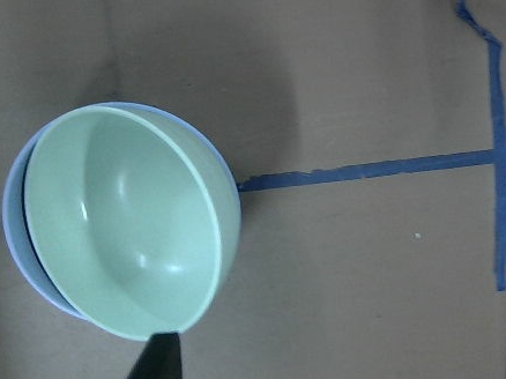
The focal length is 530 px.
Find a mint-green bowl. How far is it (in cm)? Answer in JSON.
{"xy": [133, 203], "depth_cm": 35.3}
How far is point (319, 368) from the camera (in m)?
0.39
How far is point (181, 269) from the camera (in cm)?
34.8
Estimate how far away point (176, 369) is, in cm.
13.9
